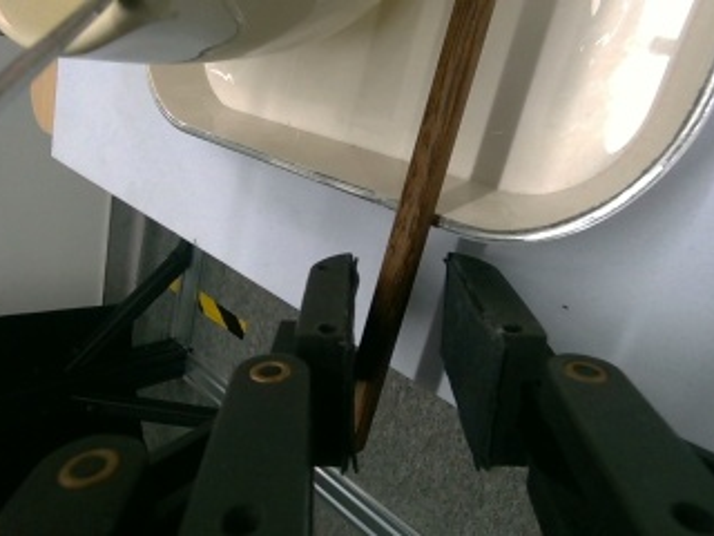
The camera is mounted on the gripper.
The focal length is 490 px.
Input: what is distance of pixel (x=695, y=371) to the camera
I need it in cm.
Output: 8.7
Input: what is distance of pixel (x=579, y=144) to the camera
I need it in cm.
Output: 9.2
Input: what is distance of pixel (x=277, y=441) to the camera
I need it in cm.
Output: 5.5
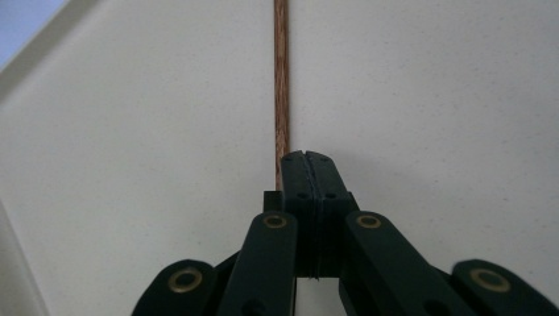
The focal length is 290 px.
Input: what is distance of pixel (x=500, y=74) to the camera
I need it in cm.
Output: 10.5
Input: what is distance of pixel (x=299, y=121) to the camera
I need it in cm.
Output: 12.3
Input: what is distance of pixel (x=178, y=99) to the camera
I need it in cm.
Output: 14.2
